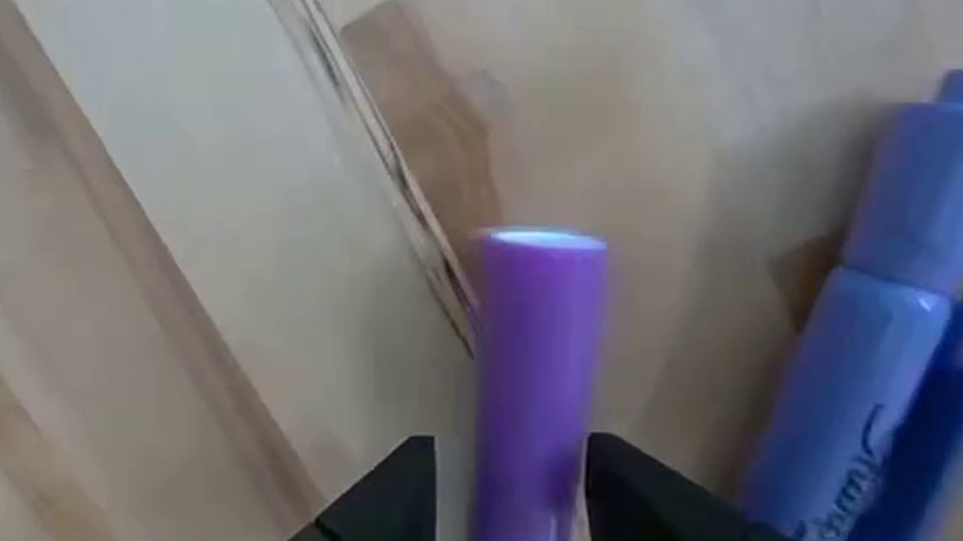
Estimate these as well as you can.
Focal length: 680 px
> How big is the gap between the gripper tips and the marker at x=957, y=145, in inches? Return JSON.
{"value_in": 2.9}
